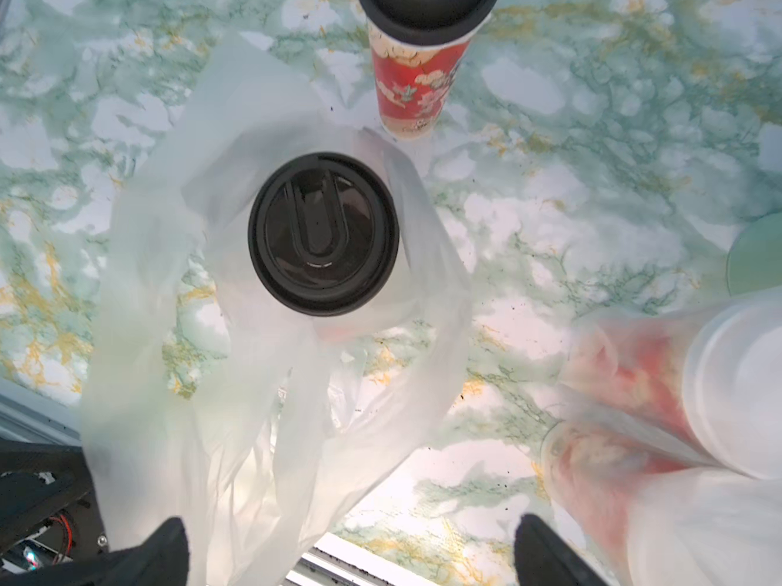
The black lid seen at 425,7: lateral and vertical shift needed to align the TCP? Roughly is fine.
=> 2 in right and 5 in up
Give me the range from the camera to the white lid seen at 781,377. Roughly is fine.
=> About 8 in
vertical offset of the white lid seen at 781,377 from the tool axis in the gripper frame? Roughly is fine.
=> 1 in down
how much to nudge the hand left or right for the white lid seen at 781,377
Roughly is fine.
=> 9 in right
